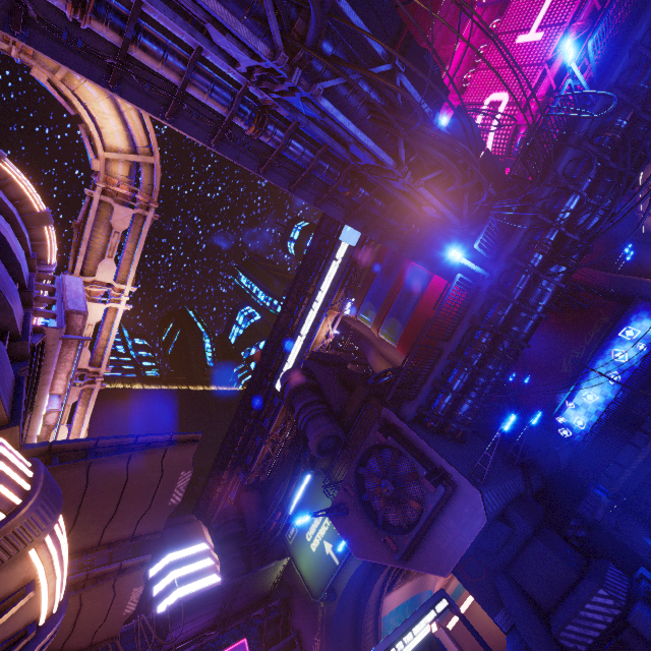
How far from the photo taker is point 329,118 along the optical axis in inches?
383

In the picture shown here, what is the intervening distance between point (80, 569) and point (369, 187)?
87.3m

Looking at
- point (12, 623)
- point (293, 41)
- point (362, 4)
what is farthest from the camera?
point (362, 4)

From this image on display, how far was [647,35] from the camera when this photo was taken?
12570 mm

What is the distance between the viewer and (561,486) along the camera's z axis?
18.8 metres

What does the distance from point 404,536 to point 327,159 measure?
16.1m

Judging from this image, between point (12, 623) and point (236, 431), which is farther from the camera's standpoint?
point (236, 431)

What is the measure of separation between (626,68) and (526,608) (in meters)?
22.9

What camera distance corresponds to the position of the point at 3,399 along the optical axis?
5453 mm

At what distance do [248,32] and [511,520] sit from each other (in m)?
19.3

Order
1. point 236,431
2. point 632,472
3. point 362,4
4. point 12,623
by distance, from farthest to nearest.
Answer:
1. point 236,431
2. point 632,472
3. point 362,4
4. point 12,623

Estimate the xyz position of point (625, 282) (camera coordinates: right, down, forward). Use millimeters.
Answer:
(24345, -3513, 26453)

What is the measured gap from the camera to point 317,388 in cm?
2716

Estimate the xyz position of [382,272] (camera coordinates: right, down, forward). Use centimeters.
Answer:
(791, -735, 4478)

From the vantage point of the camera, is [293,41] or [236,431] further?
[236,431]

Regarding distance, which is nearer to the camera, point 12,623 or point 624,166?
point 12,623

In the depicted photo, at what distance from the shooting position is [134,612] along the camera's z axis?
47844 millimetres

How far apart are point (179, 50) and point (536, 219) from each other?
14652 mm

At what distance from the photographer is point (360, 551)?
1639 cm

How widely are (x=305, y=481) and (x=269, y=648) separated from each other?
12.1 m

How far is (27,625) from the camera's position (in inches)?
154

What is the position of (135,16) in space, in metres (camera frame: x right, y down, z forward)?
(-4.72, -7.68, 8.09)

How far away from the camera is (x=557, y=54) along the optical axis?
2328 centimetres
